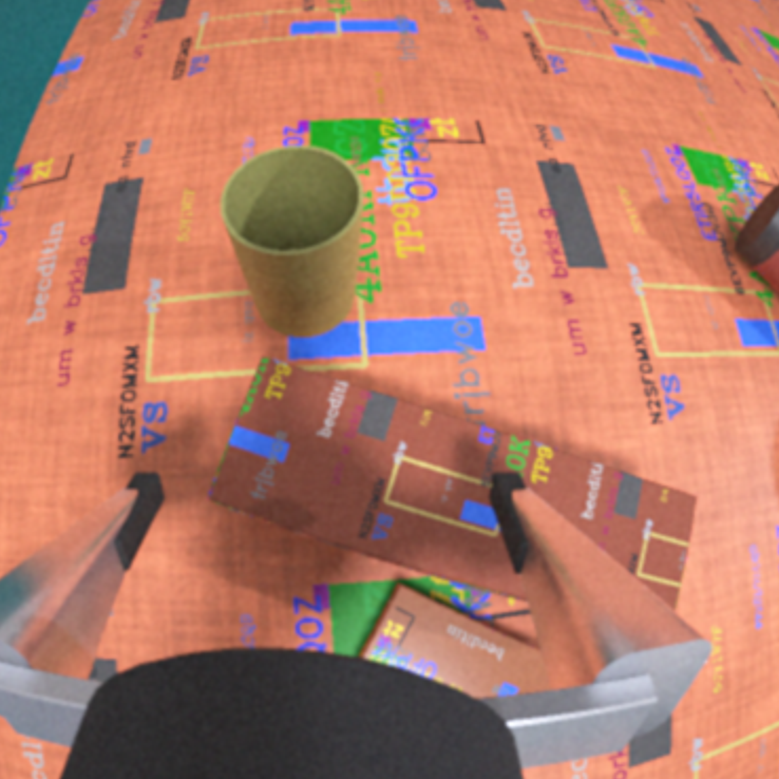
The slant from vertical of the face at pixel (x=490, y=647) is 90 deg.
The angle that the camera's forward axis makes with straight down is 19 deg.
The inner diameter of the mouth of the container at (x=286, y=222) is 5.1 cm.
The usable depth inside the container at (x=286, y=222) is 7.1 cm.
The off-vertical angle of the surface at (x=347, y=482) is 90 deg.
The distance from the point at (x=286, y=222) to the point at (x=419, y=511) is 14.9 cm.
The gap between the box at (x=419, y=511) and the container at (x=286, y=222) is 3.0 cm.
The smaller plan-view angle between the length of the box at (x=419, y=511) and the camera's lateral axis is 17 deg.
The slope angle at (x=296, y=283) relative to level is 89 deg.
